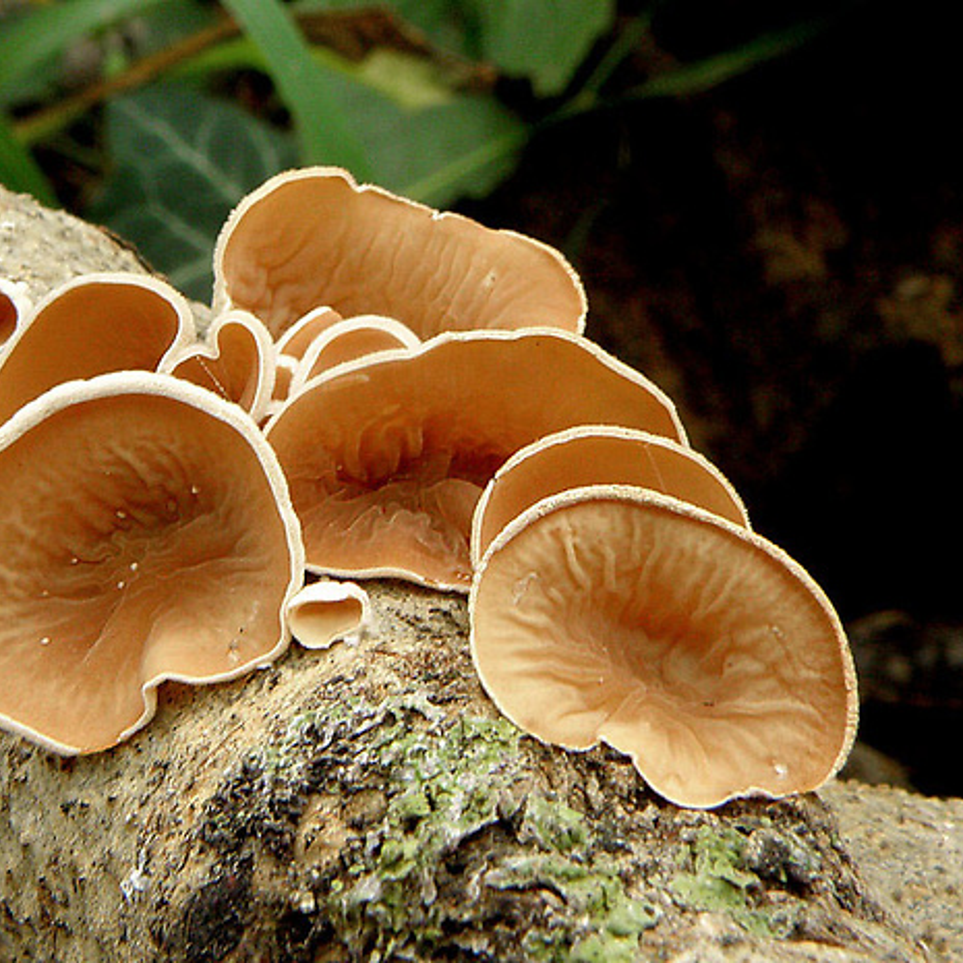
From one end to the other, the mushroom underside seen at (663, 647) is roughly 26 mm.
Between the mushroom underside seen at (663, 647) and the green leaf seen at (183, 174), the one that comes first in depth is the mushroom underside.
